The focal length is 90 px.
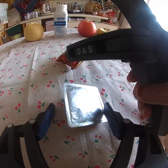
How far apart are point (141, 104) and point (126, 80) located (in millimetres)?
104

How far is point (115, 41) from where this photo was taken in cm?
4.6

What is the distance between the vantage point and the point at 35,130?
0.062 m

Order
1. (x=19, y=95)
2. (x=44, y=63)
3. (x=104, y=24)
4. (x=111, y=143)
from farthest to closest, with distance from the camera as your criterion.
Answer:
(x=104, y=24)
(x=44, y=63)
(x=19, y=95)
(x=111, y=143)

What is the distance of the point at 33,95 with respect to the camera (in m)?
0.127

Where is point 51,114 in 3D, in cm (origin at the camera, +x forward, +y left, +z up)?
(10.0, 4.2, -4.0)

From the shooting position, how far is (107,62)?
0.210m

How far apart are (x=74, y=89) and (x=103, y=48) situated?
3.25 inches

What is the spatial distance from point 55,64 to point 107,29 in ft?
5.122

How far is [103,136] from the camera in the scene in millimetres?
103

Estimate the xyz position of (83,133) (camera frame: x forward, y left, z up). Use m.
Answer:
(0.104, -0.001, -0.068)

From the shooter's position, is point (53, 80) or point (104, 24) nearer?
point (53, 80)

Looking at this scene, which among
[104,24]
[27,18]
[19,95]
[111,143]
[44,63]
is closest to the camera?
[111,143]

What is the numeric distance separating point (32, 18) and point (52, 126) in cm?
136.4

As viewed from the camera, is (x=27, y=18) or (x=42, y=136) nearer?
(x=42, y=136)

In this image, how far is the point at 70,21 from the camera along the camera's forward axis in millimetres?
1028

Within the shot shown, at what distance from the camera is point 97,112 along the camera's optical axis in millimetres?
117

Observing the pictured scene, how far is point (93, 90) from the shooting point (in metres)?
0.139

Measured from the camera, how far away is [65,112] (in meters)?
0.119

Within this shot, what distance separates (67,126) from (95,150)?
0.176 ft

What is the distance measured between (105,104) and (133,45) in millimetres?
91

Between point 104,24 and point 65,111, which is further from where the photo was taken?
point 104,24

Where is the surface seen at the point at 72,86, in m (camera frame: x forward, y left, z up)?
(0.126, 0.018, -0.003)
